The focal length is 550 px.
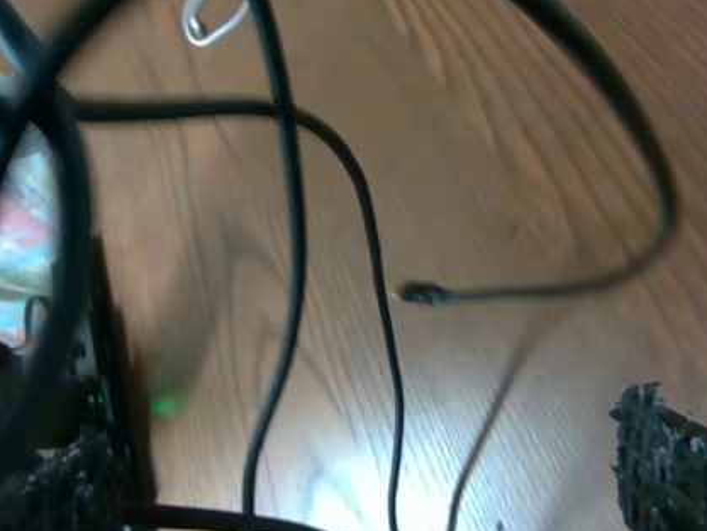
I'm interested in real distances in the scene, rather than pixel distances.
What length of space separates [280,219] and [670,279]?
0.934 ft

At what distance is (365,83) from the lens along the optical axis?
445 mm

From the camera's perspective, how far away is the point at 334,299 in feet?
1.319

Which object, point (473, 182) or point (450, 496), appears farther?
point (473, 182)

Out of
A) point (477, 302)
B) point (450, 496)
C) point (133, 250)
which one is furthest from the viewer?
point (133, 250)

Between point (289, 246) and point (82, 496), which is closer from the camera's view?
point (82, 496)

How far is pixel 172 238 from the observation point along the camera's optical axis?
532 millimetres

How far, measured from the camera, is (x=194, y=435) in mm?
444

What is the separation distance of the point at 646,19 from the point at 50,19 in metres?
0.735

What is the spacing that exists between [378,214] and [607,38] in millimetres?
183

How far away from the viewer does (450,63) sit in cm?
40.3

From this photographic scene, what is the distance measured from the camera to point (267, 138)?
1.618 ft

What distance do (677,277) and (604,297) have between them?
36mm

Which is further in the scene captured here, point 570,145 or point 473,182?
point 473,182

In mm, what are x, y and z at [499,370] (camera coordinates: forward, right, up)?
(321, 85, -61)

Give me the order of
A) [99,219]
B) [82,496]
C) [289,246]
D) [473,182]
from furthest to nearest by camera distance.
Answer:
[99,219]
[289,246]
[473,182]
[82,496]

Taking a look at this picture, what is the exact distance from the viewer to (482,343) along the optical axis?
33.2 centimetres

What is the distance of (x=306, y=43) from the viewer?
50.0 centimetres

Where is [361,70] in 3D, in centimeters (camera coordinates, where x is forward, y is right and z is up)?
(45.0, 0.7, 15.9)

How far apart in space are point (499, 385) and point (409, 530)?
101mm

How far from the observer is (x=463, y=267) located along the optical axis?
353mm

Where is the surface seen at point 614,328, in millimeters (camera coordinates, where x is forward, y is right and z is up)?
(294, 139, -33)
